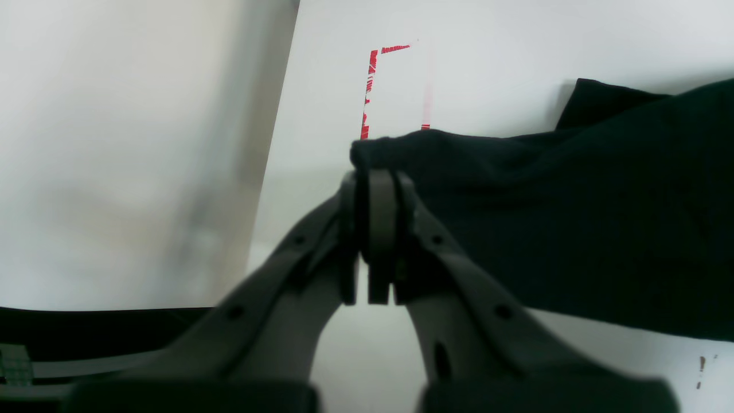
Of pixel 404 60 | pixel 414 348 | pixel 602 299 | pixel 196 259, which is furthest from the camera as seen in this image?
pixel 196 259

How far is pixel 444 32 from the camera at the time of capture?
369 mm

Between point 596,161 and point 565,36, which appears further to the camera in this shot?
point 565,36

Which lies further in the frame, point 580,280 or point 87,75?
point 87,75

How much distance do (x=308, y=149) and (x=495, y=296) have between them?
1.241 ft

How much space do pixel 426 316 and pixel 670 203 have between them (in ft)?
0.77

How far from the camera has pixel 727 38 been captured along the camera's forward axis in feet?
0.81

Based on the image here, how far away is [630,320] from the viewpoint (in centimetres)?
21.9

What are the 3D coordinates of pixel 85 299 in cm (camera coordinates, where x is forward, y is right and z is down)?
(42.1, -39.5, 12.3)

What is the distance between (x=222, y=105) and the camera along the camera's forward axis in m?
0.57

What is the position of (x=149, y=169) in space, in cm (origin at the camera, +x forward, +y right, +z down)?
(47.5, -34.2, -6.1)

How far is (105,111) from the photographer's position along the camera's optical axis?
41.7 cm

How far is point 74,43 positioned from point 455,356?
21.78 inches

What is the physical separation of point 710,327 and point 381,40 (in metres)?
0.42

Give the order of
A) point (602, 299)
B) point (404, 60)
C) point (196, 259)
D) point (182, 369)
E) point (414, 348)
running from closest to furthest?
1. point (182, 369)
2. point (602, 299)
3. point (414, 348)
4. point (404, 60)
5. point (196, 259)

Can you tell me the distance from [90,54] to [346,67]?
0.33m

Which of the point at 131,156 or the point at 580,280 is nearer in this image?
the point at 580,280

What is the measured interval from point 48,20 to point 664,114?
2.060 feet

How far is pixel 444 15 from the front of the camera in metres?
0.38

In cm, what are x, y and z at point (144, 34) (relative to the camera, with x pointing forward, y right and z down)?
(44.6, -33.2, -25.5)

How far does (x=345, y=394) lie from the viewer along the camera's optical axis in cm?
30.6

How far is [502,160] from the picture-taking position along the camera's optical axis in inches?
10.61

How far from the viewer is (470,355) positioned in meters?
0.06
